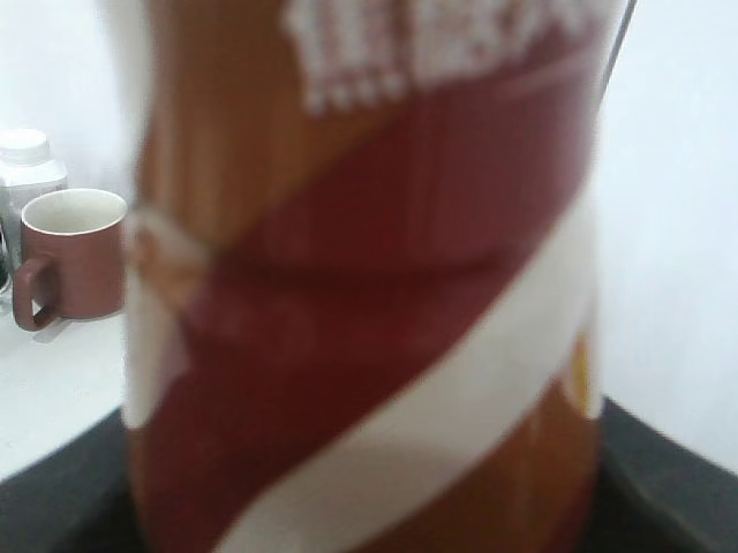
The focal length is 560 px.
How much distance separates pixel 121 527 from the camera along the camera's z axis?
64 millimetres

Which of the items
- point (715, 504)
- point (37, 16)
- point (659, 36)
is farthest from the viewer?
point (37, 16)

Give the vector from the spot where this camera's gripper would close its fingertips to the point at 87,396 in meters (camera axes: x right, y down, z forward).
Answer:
(-0.226, 0.088, 0.335)

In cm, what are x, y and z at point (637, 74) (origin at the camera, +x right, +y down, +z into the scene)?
(18.3, -12.5, 39.4)

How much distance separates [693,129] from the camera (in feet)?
1.302

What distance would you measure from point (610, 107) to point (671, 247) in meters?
0.119

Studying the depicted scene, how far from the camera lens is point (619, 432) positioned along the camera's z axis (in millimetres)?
80

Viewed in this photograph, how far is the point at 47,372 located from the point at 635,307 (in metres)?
0.490

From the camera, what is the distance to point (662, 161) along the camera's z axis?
0.413 m

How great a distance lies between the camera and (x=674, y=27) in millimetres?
376

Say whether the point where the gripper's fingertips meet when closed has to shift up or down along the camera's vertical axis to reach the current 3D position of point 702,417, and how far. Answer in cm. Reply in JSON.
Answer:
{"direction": "down", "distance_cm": 11.2}

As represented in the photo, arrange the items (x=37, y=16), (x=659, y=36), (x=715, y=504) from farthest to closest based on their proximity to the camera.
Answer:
(x=37, y=16) → (x=659, y=36) → (x=715, y=504)

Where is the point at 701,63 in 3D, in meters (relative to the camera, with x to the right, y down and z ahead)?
(0.220, -0.128, 0.379)

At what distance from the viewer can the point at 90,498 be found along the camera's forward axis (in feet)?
0.213

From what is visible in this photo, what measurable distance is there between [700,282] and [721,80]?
0.503 ft

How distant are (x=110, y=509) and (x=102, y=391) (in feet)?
1.468

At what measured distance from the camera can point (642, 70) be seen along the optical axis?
0.392m

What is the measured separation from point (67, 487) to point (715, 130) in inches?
17.29

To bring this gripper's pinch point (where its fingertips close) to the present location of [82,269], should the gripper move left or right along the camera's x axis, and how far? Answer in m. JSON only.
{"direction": "left", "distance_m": 0.249}

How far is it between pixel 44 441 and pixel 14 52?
1.331ft

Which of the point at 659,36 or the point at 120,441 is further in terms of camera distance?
the point at 659,36

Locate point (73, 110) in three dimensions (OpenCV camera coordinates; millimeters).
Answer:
(-316, -155, 605)

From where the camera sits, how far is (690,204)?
41.9 centimetres

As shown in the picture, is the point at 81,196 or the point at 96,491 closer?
the point at 96,491

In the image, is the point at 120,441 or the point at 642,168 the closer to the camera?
the point at 120,441

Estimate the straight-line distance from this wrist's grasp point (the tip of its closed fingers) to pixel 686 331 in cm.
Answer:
42.8

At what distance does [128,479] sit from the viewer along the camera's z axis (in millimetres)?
70
